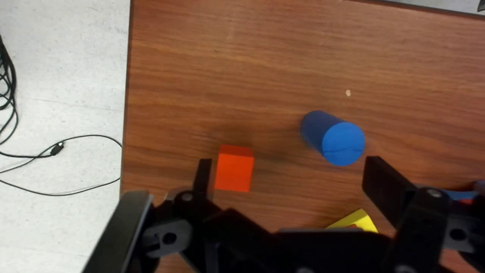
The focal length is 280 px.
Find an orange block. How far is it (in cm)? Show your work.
Position in the image: (236, 156)
Edges: (231, 190), (237, 146)
Size in the image = √((237 − 231)² + (190 − 146)²) = 44 px
Real size ≈ 3.7 cm
Depth = focal length × real size / size in the image = 280 × 3.7 / 44 = 23.5 cm
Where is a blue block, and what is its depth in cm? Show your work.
Position in the image: (334, 135)
Edges: (324, 156), (339, 118)
Size in the image = √((339 − 324)² + (156 − 118)²) = 41 px
Real size ≈ 2.7 cm
Depth = focal length × real size / size in the image = 280 × 2.7 / 41 = 18.4 cm
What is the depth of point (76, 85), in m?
0.951
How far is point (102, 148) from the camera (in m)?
1.001
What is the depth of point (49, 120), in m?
0.974
